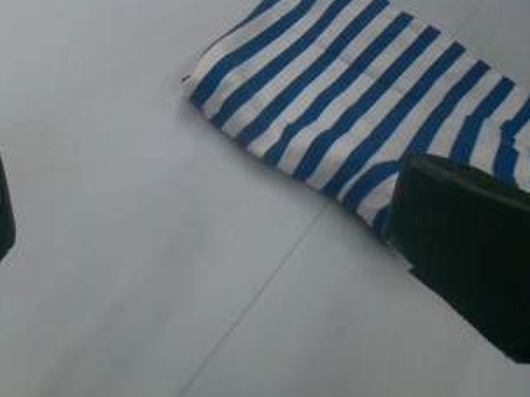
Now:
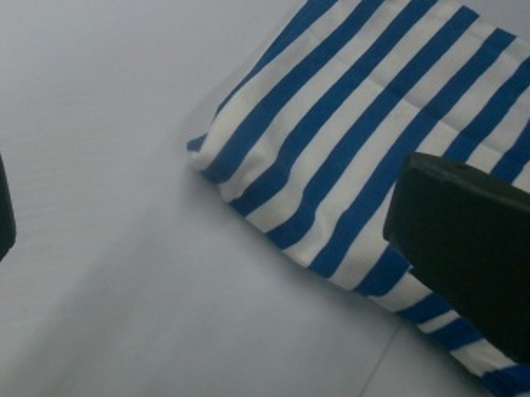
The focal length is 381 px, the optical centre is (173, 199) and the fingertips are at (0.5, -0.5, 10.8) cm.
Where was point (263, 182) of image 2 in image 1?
[234, 98]
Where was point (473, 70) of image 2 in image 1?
[384, 39]
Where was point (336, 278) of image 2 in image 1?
[281, 165]
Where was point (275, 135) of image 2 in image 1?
[243, 72]
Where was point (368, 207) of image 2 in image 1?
[306, 121]
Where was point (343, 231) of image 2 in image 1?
[287, 134]
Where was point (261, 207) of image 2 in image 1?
[232, 116]
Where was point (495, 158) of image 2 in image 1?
[398, 98]
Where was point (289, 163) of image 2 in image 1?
[253, 91]
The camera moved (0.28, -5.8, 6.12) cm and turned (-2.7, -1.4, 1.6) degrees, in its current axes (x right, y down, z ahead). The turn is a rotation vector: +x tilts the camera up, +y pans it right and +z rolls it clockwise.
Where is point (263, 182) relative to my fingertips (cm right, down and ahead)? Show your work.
Match in image 1: (234, 98)
Lens distortion: small
Corrected for the turn = (234, 98) rotated by (2.7, 1.4, -1.6) degrees = (241, 76)
Shift in y = 76 − 182 = -106 px
Pixels from centre = 76 − 199 = -123 px
Depth = (focal length × move down − pixels from centre × move ahead) / shift = (381 × (-5.8) − (-123) × 6.12) / (-106) = (-2209.8 − (-752.76)) / (-106) = -1457.04 / (-106) = 13.7 cm
Right of the camera = (x − centre x) × depth / focal length = (263 − 173) × 13.7 / 381 = 3.2 cm
Down from the camera = (y − centre y) × depth / focal length = (182 − 199) × 13.7 / 381 = -0.6 cm
Offset = (right, down, depth) − fingertips = (3.2, -0.6, 13.7) − (0.5, -0.5, 10.8) = (2.7, -0.1, 2.9) cm
Between the fingers? no
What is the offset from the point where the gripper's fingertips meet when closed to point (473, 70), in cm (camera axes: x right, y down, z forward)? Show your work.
Match in image 1: (384, 39)
Lens distortion: small
Corrected for the turn = (384, 39) rotated by (2.7, 1.4, -1.6) degrees = (396, 9)
Shift in x = 396 − 473 = -77 px
Pixels from centre = 396 − 173 = 223 px
Depth = (focal length × move right − pixels from centre × move ahead) / shift = (381 × 0.28 − 223 × 6.12) / (-77) = (106.68 − 1364.76) / (-77) = -1258.08 / (-77) = 16.3 cm
Right of the camera = (x − centre x) × depth / focal length = (473 − 173) × 16.3 / 381 = 12.8 cm
Down from the camera = (y − centre y) × depth / focal length = (70 − 199) × 16.3 / 381 = -5.5 cm
Offset = (right, down, depth) − fingertips = (12.8, -5.5, 16.3) − (0.5, -0.5, 10.8) = (12.3, -5.0, 5.5) cm
Between the fingers? no
